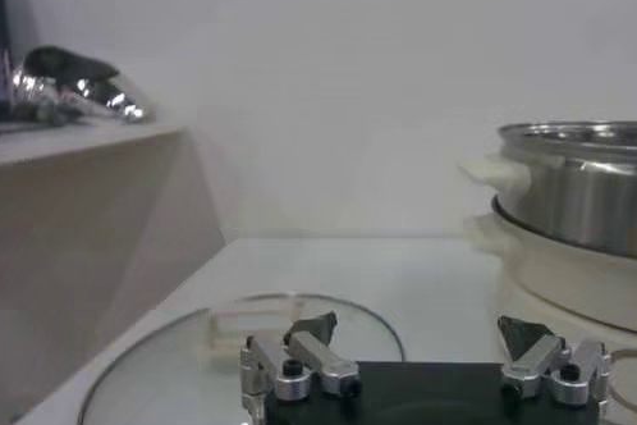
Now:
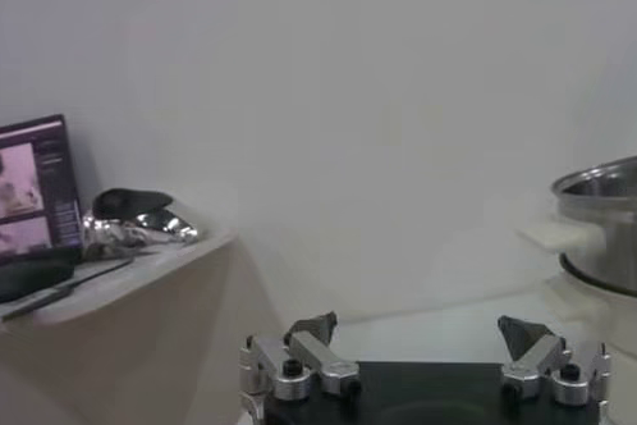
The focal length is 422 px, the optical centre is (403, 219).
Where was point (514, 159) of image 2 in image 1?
[481, 103]
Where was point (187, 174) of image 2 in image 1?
[139, 49]
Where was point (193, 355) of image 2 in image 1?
[126, 240]
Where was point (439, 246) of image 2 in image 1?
[391, 176]
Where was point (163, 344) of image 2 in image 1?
[94, 224]
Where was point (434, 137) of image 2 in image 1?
[406, 64]
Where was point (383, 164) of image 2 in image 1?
[349, 81]
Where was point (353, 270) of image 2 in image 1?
[302, 184]
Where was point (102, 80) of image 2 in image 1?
out of view
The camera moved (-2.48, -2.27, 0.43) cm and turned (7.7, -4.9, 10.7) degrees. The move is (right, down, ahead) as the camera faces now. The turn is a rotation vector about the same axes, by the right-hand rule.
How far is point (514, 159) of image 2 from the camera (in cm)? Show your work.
In image 1: (481, 103)
Lens distortion: small
Corrected for the turn = (481, 103) rotated by (-7.7, 4.9, -10.7) degrees = (498, 145)
Disparity in x = 498 − 514 = -16 px
Pixels from centre = 498 − 403 = 95 px
Depth = (focal length × move right − pixels from centre × move ahead) ÷ disparity = (422 × (-2.48) − 95 × 0.43) ÷ (-16) = (-1046.56 − 40.85) ÷ (-16) = -1087.41 ÷ (-16) = 68.0 cm
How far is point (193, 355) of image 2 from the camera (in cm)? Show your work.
In image 1: (126, 240)
Lens distortion: small
Corrected for the turn = (126, 240) rotated by (-7.7, 4.9, -10.7) degrees = (183, 342)
Disparity in y = 342 − 355 = -13 px
Pixels from centre = 342 − 219 = 123 px
Depth = (focal length × move down − pixels from centre × move ahead) ÷ disparity = (422 × (-2.27) − 123 × 0.43) ÷ (-13) = (-957.94 − 52.89) ÷ (-13) = -1010.83 ÷ (-13) = 77.8 cm
